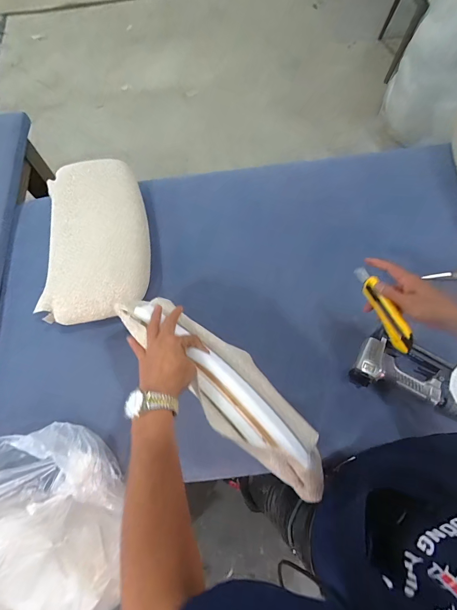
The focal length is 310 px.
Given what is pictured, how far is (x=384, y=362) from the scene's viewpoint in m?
0.636

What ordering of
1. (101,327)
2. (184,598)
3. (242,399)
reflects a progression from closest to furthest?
(184,598)
(242,399)
(101,327)

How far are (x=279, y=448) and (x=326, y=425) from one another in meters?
0.251

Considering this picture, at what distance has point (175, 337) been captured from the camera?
0.448 m

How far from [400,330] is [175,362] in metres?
0.370

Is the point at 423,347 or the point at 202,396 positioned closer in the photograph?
the point at 202,396

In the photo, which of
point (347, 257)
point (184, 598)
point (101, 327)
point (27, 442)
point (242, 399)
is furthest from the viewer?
point (347, 257)

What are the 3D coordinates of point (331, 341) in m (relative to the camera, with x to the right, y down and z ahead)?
(0.229, 0.081, 0.675)

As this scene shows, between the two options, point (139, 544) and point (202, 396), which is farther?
point (202, 396)

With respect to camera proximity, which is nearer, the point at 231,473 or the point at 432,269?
the point at 231,473

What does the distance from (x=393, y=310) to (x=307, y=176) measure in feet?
1.570

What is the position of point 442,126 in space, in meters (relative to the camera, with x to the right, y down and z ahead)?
(0.998, -0.833, 1.424)

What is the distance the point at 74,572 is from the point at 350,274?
1.084 m

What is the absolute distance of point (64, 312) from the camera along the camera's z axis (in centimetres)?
65.2

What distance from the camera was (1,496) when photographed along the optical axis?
58.1 centimetres

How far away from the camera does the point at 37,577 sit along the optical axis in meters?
0.793

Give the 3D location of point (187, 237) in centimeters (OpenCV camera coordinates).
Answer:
(-10.7, -17.6, 80.0)

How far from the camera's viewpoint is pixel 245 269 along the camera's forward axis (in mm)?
808

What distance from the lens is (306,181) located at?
82.6cm

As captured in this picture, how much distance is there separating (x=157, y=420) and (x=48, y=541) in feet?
2.106

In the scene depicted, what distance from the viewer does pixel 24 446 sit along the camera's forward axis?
588 millimetres

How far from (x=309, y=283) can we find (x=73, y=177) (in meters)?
0.671

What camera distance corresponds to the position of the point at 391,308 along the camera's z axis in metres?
0.517
